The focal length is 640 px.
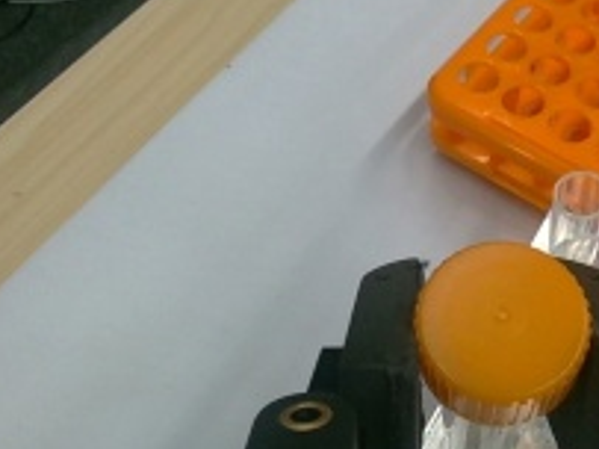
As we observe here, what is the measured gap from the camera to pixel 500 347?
78 millimetres

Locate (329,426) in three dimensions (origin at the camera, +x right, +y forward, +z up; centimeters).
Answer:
(0.3, 6.9, -2.2)

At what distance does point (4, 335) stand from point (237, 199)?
0.374 ft

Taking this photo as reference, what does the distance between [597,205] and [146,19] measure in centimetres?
34.2

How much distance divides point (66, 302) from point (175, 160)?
0.276ft

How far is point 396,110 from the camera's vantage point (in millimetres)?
330

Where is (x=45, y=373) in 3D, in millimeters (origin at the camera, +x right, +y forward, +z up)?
(-103, 285, -62)

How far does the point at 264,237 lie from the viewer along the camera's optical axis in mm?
303

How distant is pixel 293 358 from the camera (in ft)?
0.880

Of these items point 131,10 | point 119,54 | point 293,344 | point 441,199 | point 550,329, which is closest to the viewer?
point 550,329

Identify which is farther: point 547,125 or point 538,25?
point 538,25

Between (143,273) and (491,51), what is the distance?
0.185 metres

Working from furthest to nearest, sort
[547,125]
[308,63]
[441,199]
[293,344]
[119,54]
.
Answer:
[119,54] > [308,63] > [441,199] > [293,344] > [547,125]

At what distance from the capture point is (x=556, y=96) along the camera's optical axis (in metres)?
0.257

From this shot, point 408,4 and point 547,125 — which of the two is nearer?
point 547,125

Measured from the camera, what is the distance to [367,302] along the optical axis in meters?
0.091

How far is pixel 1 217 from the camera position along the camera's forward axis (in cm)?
36.3

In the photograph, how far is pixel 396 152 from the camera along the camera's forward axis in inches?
12.45

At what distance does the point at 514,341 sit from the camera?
0.255 feet

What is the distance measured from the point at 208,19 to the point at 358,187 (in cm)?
17.6

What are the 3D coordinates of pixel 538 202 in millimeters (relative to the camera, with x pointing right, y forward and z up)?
(103, 265, 10)

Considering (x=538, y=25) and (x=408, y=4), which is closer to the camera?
(x=538, y=25)

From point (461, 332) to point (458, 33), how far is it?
30.6cm
